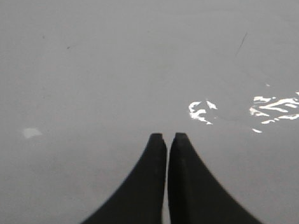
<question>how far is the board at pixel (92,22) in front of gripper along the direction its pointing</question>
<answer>108 millimetres</answer>
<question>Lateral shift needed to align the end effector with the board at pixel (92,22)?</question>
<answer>left by 48 millimetres</answer>
